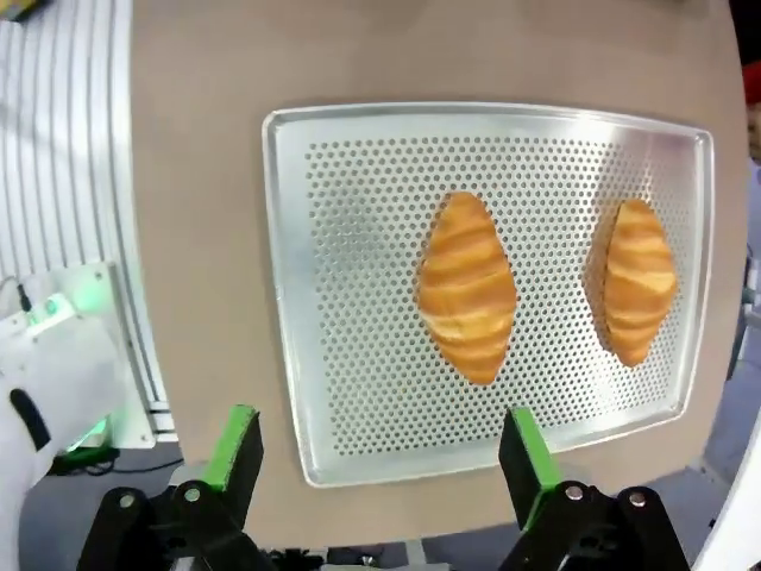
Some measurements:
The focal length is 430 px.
need width of the croissant located at x=466, y=290
Answer:
~6.9 cm
How big is the croissant located at x=466, y=290 along its longest side?
Answer:
~12.3 cm
Distance, the croissant located at x=466, y=290 to the perforated metal tray located at x=360, y=175?
Answer:
~11.2 cm
